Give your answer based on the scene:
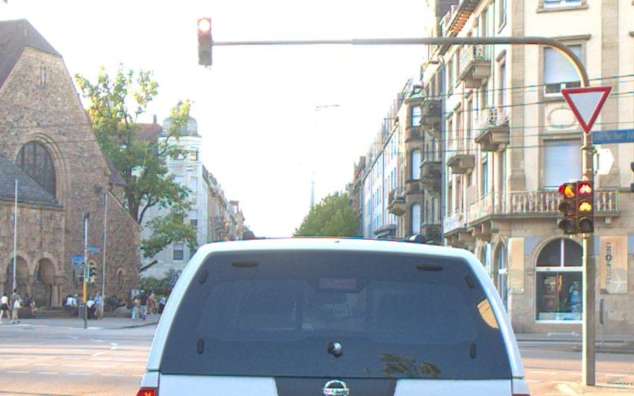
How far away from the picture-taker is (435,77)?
80.5 metres

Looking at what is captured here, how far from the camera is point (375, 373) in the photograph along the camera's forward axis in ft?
17.2

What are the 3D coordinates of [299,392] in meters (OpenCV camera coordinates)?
(-0.07, 0.78, 5.23)

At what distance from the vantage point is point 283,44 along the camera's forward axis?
22196 millimetres

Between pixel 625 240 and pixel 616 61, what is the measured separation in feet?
22.6

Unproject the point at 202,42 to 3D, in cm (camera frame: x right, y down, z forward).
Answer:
(-202, -261, 2250)

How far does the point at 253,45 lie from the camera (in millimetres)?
22418

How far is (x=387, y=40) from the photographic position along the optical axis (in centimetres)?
2149

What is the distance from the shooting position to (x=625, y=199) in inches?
1970

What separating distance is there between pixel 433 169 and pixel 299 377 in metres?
73.4

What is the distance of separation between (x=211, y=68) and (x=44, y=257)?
2328 inches

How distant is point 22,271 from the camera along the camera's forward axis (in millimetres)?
78203

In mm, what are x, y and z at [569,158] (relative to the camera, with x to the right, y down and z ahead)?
(10338, -1547, 51213)

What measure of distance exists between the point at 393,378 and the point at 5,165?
77.2 metres

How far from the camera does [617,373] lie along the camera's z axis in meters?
22.8

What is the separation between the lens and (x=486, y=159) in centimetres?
5917

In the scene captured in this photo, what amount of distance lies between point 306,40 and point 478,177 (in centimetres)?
4081
